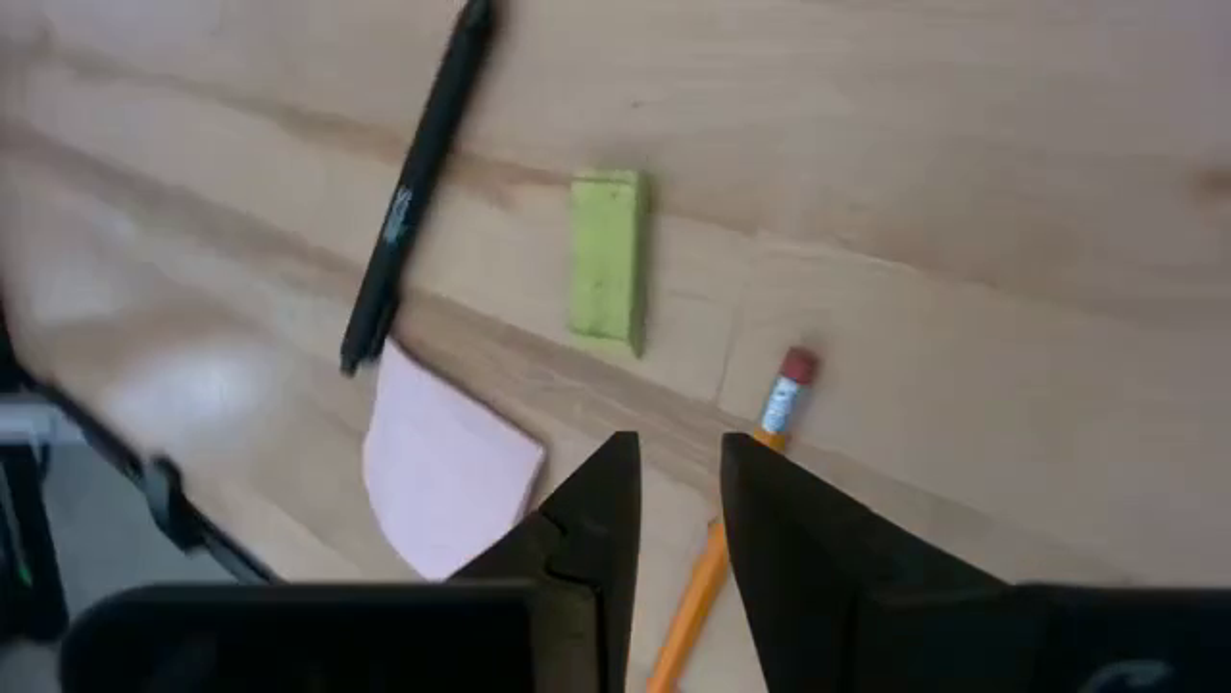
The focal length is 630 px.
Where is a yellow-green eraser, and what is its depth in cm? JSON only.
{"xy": [608, 191], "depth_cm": 15.8}
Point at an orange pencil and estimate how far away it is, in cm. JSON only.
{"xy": [797, 374], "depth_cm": 14.6}
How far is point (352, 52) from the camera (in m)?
0.201
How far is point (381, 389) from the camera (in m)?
0.236
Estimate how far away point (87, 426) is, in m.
0.421
